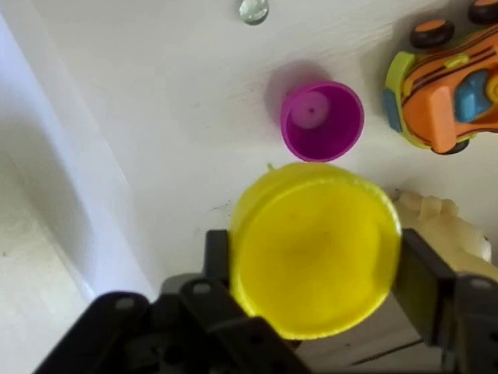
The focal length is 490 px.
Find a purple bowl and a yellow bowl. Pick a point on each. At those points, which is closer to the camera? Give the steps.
Purple bowl: pixel (322, 122), depth ~ 38.5 cm
Yellow bowl: pixel (317, 257), depth ~ 16.6 cm
Depths: 16.6 < 38.5
Closer: yellow bowl
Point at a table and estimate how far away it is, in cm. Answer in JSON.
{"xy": [166, 35], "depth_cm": 34.7}
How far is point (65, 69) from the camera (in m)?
0.350
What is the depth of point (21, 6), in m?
0.313
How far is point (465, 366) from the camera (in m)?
0.088
